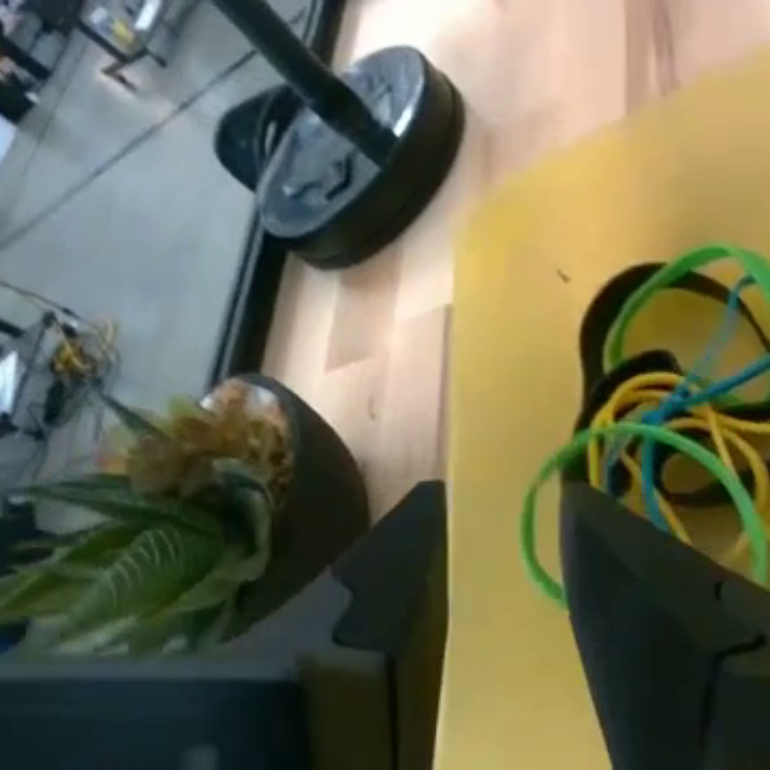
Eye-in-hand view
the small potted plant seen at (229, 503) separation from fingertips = 0.129 meters
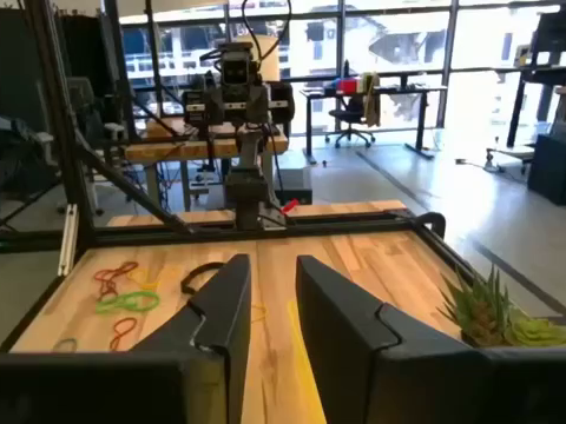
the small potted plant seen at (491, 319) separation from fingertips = 0.420 meters
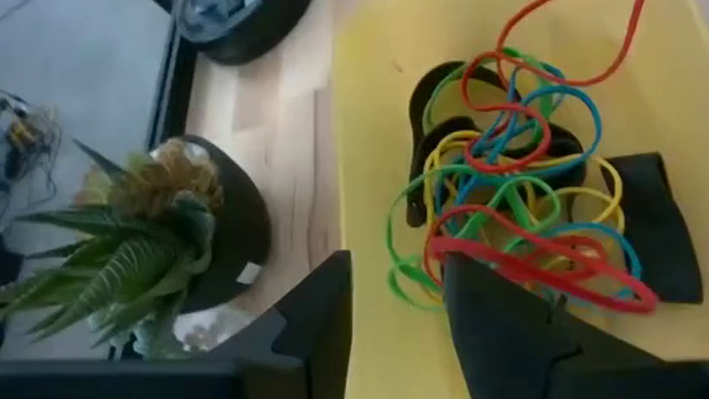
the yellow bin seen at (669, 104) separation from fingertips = 0.152 meters
